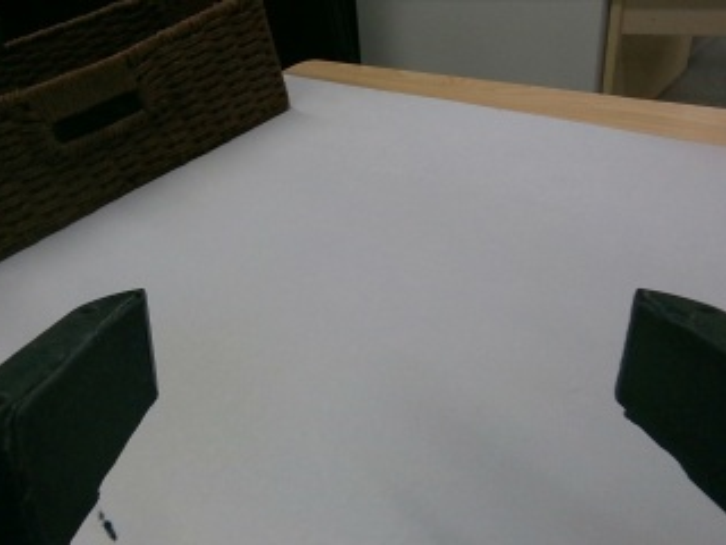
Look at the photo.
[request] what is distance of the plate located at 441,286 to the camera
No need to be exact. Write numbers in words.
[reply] Not visible.
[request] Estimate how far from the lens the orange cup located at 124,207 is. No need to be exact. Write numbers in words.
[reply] Orange cup not found.
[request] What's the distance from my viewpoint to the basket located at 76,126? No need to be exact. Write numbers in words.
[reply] Forty centimetres.
